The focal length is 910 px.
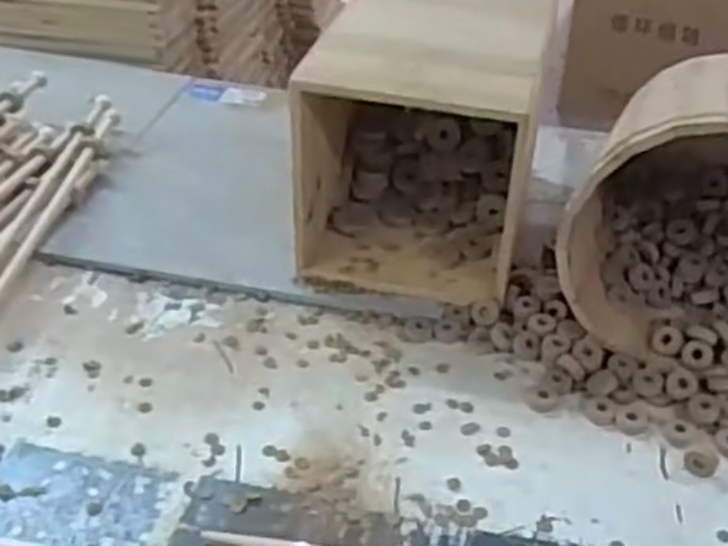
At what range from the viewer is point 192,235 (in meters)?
0.91

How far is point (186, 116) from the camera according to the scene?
1.09 meters

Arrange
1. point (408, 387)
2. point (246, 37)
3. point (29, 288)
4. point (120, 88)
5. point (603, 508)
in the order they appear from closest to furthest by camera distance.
point (603, 508) < point (408, 387) < point (29, 288) < point (120, 88) < point (246, 37)

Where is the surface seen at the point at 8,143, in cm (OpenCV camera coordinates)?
(-36.1, -13.0, 95.5)

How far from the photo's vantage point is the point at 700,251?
32.20 inches

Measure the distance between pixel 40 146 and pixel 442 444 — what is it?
21.41 inches

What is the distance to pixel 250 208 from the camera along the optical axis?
940 millimetres

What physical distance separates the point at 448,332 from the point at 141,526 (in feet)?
1.02

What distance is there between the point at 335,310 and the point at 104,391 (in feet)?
0.70

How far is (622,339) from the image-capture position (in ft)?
2.51

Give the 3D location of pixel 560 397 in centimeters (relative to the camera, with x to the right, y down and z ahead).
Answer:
(16.3, 10.3, 73.7)

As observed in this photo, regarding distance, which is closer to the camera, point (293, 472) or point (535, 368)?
point (293, 472)

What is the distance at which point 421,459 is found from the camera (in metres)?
0.69

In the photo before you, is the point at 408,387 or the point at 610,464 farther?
the point at 408,387

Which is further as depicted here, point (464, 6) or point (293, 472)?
point (464, 6)

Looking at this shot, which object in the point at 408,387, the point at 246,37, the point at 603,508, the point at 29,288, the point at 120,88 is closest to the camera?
the point at 603,508

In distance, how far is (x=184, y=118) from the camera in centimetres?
108.6

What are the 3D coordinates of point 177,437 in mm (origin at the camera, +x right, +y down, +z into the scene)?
(-143, 127, 702)

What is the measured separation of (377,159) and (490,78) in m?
0.20

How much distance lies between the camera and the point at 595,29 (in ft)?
7.40

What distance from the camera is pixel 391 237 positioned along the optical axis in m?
0.90

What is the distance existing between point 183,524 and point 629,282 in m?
0.44

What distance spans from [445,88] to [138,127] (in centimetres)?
45.2
